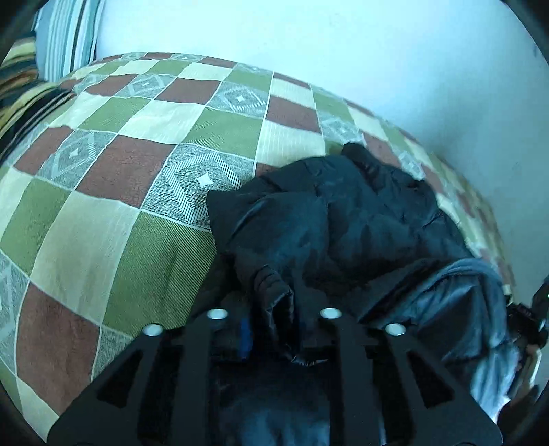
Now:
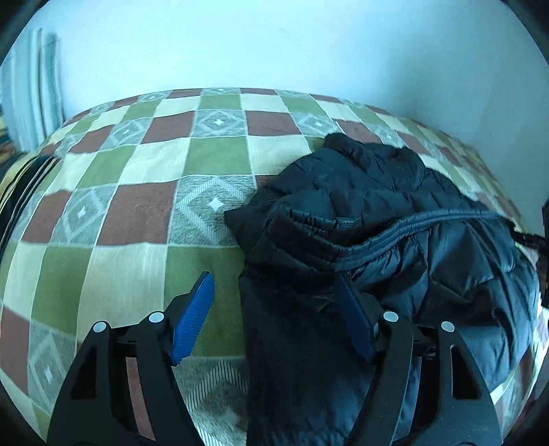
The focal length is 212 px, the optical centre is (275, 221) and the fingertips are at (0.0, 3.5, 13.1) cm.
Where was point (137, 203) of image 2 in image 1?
[127, 158]
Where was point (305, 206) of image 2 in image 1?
[297, 211]
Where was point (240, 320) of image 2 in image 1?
[188, 313]
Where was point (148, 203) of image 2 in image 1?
[138, 160]
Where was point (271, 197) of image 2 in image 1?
[264, 190]
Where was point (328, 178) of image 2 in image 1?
[334, 187]
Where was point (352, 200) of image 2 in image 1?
[352, 220]
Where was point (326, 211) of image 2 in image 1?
[319, 223]
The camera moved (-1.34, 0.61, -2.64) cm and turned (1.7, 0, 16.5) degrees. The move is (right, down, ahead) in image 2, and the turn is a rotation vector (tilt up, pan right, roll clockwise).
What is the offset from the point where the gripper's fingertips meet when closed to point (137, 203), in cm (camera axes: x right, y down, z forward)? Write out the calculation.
Match in image 1: (127, 158)
Lens distortion: too large to triangulate
Depth by eye ≈ 21.9 cm
Right of the camera ≈ -16.9 cm
Down from the camera ≈ -2.2 cm
Offset = (right, down, depth) - fingertips = (-16.9, -2.2, 21.9) - (0.0, 3.5, 13.1) = (-16.9, -5.7, 8.8) cm
Between the fingers? no
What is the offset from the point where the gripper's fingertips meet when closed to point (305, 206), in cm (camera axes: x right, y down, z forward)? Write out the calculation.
Match in image 1: (297, 211)
Lens distortion: too large to triangulate
Depth by eye ≈ 18.1 cm
Right of the camera = (x - centre x) · depth / focal length = (305 - 275) · 18.1 / 212 = 2.6 cm
Down from the camera = (y - centre y) · depth / focal length = (206 - 221) · 18.1 / 212 = -1.3 cm
Offset = (right, down, depth) - fingertips = (2.6, -1.3, 18.1) - (0.0, 3.5, 13.1) = (2.6, -4.8, 5.0) cm
Between the fingers? no
